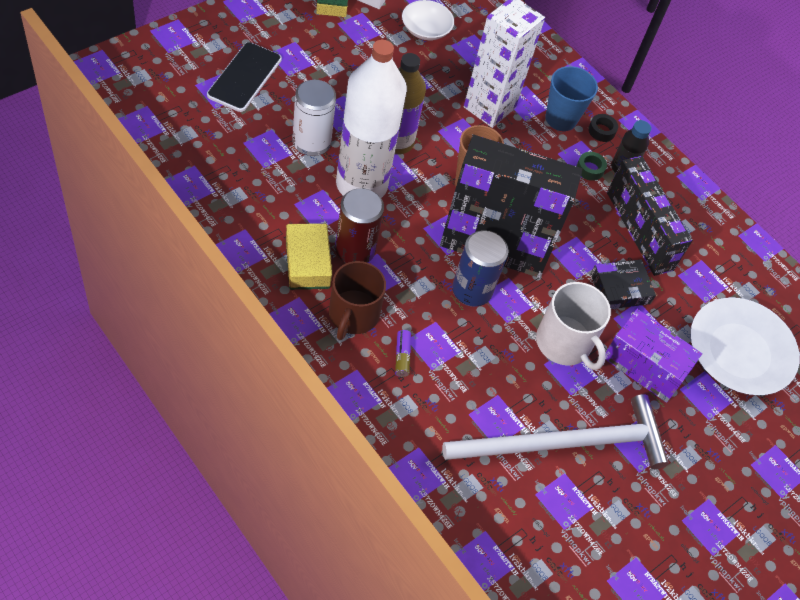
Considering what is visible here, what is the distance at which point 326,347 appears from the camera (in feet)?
5.189

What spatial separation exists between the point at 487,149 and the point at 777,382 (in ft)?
1.916

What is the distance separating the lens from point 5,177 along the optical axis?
8.781 feet

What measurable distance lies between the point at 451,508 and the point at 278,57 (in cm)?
88.0

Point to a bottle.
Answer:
[371, 122]

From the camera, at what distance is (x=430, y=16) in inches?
78.01

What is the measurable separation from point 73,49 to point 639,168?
1.749 m

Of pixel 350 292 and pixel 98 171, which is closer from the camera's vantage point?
pixel 350 292

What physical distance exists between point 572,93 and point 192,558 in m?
1.235

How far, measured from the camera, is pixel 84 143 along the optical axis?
1.771 m

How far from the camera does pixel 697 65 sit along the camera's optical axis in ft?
10.588

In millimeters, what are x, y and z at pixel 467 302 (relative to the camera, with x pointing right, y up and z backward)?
(106, -4, -1643)

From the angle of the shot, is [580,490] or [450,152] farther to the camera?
[450,152]

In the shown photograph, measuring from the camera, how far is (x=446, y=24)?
196.7 centimetres

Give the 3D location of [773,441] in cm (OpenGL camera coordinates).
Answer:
(56.9, -21.6, -159.5)

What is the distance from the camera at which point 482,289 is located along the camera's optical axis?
5.275 feet

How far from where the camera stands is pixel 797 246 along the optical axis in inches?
113.93

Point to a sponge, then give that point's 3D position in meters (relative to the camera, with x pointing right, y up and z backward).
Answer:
(308, 256), at (-0.141, 0.067, -1.617)

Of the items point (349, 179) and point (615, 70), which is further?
point (615, 70)
